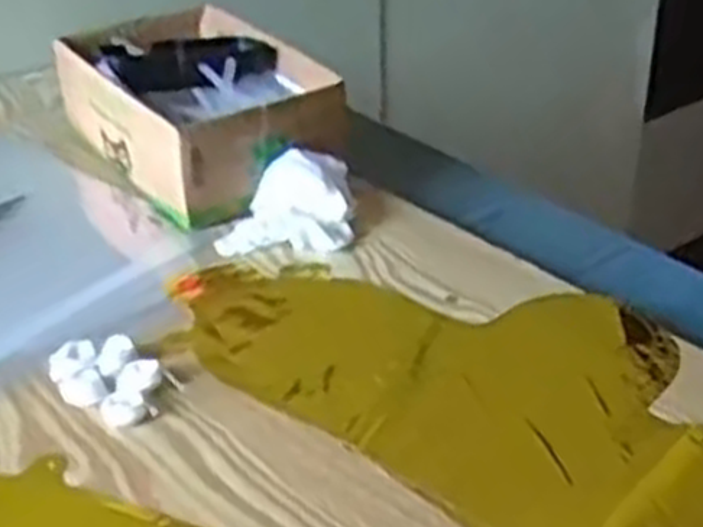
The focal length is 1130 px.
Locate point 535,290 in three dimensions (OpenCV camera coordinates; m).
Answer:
(0.107, 0.015, 0.649)

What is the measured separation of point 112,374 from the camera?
0.596m

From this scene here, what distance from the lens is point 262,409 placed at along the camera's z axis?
1.873 feet

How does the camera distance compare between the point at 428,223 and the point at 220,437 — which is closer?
the point at 220,437

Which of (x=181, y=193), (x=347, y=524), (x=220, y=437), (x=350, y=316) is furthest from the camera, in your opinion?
(x=181, y=193)

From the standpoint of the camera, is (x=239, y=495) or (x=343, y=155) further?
(x=343, y=155)

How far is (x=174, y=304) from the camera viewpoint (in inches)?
26.10

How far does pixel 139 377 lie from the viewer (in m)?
0.591

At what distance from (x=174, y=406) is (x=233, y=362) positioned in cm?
4.7

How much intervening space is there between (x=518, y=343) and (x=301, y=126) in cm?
22.1

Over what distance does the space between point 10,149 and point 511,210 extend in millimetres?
360

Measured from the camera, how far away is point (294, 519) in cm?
50.6

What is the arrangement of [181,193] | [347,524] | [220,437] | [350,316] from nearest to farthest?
1. [347,524]
2. [220,437]
3. [350,316]
4. [181,193]

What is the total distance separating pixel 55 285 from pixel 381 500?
0.925 ft

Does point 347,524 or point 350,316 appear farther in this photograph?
point 350,316

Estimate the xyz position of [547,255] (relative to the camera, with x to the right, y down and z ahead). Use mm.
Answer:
(139, -6, 792)

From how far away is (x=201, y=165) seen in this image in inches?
27.97

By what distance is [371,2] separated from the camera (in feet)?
3.948

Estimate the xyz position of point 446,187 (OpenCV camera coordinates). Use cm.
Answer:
(7.0, -5.5, 82.8)

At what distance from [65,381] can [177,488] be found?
3.92 inches

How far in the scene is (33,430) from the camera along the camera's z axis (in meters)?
0.566

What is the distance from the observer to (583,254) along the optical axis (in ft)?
2.541

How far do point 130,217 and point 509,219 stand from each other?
0.260m
